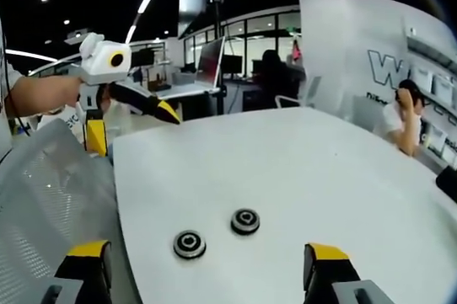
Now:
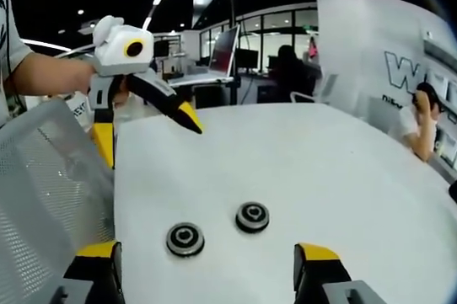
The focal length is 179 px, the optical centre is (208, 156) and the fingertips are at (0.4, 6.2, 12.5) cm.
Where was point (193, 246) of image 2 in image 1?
[197, 250]
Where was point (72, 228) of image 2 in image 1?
[76, 239]
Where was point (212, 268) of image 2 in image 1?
[214, 269]
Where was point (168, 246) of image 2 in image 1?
[175, 250]
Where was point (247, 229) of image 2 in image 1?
[241, 232]
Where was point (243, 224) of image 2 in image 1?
[237, 228]
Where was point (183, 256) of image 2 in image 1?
[188, 258]
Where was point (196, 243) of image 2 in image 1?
[199, 247]
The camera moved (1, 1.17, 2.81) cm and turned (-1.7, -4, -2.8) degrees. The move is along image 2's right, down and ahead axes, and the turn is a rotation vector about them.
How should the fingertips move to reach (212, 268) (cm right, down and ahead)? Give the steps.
In image 1: (214, 269)
Lens distortion: too large to triangulate
Depth by eye ≈ 16.6 cm
Right of the camera ≈ 0.5 cm
Down from the camera ≈ 12.1 cm
Offset = (right, down, depth) − fingertips = (0.5, 12.1, 16.6) − (0.4, 6.2, 12.5) = (0.1, 5.9, 4.1) cm
Between the fingers? no
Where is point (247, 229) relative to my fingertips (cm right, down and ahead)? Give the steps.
In image 1: (241, 232)
Lens distortion: small
Corrected for the turn = (241, 232) rotated by (1.7, 4, 2.8) degrees = (250, 229)
Shift in x = 250 − 247 = 3 px, too small to triangulate
Depth by eye ≈ 20.2 cm
Right of the camera ≈ 4.8 cm
Down from the camera ≈ 8.9 cm
Offset = (right, down, depth) − fingertips = (4.8, 8.9, 20.2) − (0.4, 6.2, 12.5) = (4.4, 2.7, 7.7) cm
Between the fingers? no
